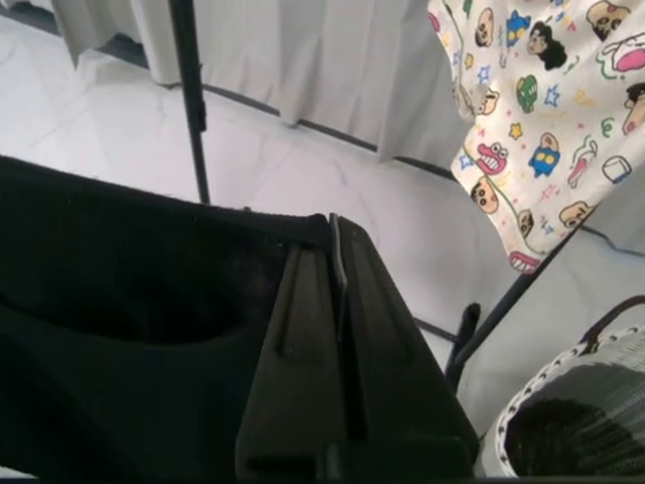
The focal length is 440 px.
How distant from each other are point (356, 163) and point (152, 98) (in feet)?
2.789

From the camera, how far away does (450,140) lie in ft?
4.848

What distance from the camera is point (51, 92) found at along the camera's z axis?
5.419ft

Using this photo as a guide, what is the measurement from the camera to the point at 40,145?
4.798ft

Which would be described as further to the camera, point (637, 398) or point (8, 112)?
point (8, 112)

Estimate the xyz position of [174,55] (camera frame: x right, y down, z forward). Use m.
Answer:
(-0.576, -0.719, 1.648)

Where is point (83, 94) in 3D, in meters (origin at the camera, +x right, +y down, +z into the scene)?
(-0.944, -0.583, 1.658)

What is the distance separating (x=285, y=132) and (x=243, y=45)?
0.342 meters

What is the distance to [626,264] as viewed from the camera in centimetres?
139.6

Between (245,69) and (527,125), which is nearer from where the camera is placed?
(527,125)

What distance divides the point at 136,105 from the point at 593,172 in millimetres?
1603

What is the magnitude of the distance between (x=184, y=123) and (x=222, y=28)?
362 mm

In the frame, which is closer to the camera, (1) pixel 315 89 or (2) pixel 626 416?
(2) pixel 626 416

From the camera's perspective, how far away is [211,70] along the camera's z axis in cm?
169.1

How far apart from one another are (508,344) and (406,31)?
35.66 inches

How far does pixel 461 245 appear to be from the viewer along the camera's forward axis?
54.20 inches

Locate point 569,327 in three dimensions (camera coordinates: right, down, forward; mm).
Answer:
(669, 233, 1237)

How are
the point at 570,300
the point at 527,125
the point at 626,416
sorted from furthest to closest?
the point at 570,300 > the point at 626,416 > the point at 527,125

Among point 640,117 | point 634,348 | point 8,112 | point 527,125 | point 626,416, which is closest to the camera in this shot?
point 640,117

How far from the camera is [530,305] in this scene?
1.268 meters

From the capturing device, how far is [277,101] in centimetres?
163.3

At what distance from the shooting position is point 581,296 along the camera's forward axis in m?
1.304

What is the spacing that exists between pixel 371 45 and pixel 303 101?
0.339 m
